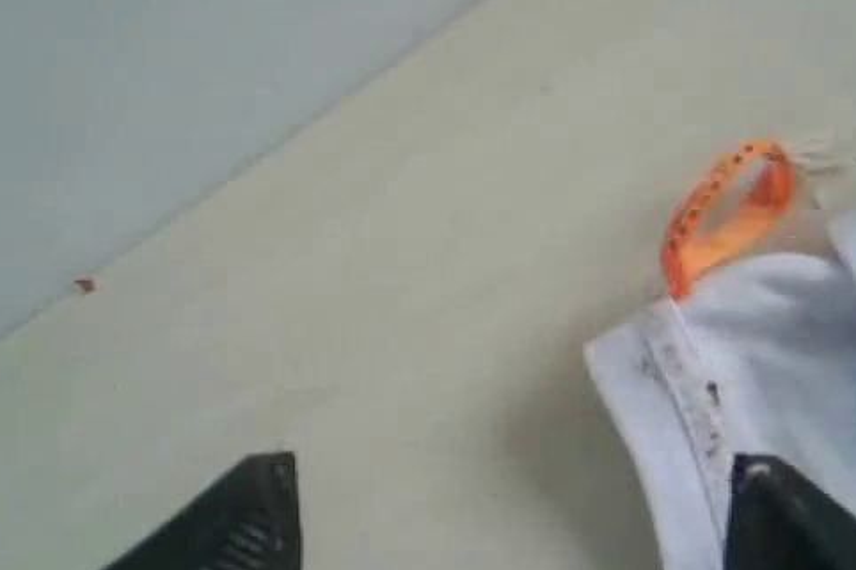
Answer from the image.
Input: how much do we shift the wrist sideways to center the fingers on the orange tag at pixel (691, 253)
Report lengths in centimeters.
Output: right by 5.0 centimeters
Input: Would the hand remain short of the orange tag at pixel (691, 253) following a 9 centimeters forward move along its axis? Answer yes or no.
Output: yes
